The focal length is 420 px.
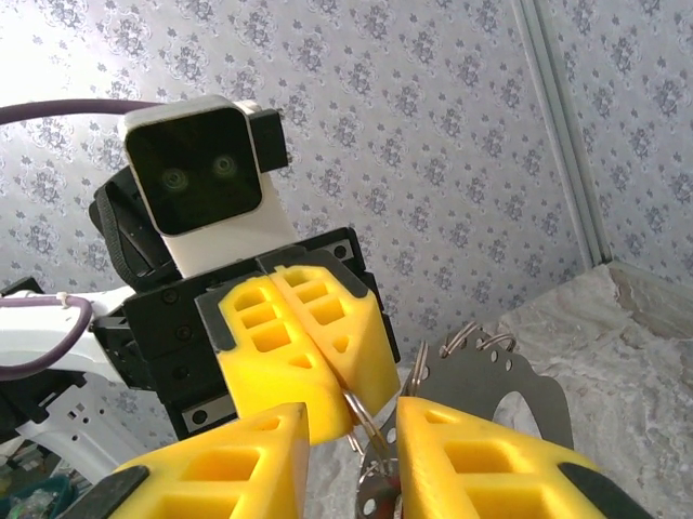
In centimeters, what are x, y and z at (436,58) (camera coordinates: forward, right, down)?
(69.4, 14.7, -33.3)

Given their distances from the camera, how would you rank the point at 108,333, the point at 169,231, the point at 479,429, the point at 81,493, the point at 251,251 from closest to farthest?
1. the point at 479,429
2. the point at 169,231
3. the point at 251,251
4. the point at 108,333
5. the point at 81,493

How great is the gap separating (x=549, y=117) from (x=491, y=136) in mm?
110

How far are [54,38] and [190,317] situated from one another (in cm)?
66.0

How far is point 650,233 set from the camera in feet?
2.27

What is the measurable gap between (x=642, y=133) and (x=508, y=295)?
1.201 feet

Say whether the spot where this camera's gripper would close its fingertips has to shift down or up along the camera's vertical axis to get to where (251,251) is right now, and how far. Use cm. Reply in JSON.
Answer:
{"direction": "up", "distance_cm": 3.9}

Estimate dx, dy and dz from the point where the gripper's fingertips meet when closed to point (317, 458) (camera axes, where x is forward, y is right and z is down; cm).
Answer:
(58.2, -4.9, 28.4)

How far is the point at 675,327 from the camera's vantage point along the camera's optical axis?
59.3cm

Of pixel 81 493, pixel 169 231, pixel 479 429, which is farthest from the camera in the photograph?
pixel 81 493

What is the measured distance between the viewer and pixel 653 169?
0.62 metres

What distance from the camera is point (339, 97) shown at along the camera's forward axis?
0.69m

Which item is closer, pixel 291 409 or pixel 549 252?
pixel 291 409

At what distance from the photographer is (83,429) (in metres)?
0.43

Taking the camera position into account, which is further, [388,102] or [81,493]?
[81,493]

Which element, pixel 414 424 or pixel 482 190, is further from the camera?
pixel 482 190

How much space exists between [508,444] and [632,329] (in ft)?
2.25

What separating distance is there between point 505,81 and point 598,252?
15.00 inches

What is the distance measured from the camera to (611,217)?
769 mm

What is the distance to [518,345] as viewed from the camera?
27.58 inches

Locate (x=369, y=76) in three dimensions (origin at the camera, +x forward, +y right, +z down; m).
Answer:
(0.686, 0.036, -0.300)

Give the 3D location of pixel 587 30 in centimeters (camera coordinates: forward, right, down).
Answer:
(61.8, 35.4, -33.9)

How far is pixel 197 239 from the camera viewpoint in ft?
0.55

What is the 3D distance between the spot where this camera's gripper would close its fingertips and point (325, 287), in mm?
58

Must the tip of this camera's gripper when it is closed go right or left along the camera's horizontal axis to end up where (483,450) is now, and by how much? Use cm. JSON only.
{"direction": "right", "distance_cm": 2.2}

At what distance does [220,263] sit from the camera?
176 mm

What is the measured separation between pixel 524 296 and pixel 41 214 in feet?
2.88
